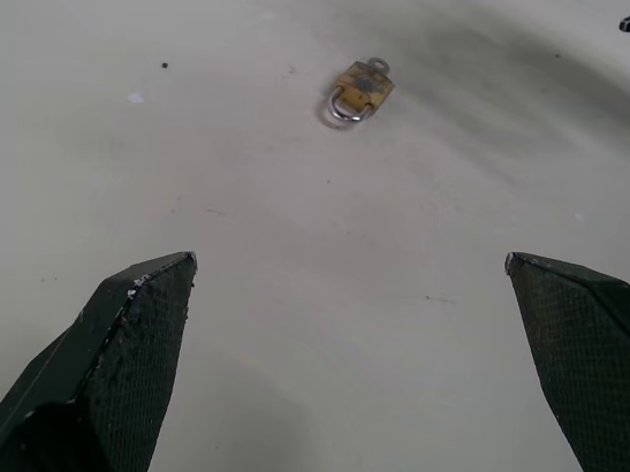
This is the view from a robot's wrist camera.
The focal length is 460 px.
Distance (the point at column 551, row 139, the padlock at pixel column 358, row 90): 4.4 inches.
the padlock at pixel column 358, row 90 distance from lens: 8.2 inches.
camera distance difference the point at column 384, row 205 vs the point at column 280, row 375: 2.3 inches.
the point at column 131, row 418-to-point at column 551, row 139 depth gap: 6.9 inches.
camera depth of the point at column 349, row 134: 7.7 inches.
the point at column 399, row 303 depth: 6.1 inches.
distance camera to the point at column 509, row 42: 11.2 inches.
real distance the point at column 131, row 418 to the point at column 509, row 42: 11.9 inches.
